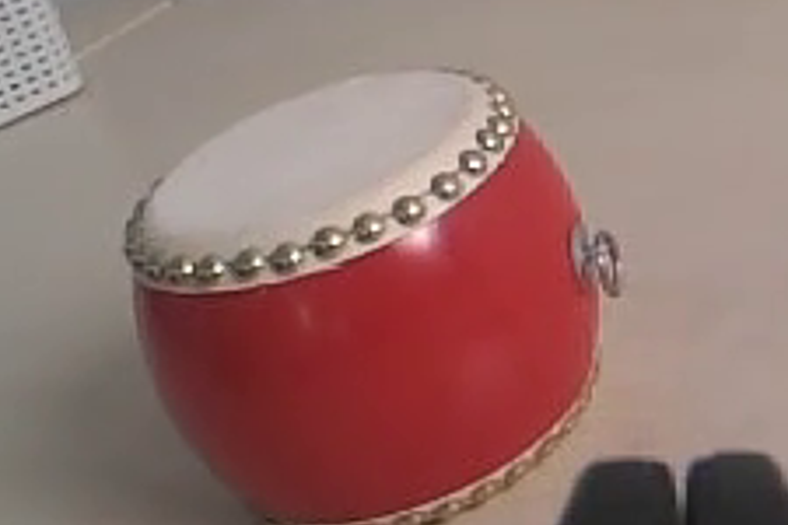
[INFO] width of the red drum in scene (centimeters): 13.5
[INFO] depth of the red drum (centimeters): 47.6
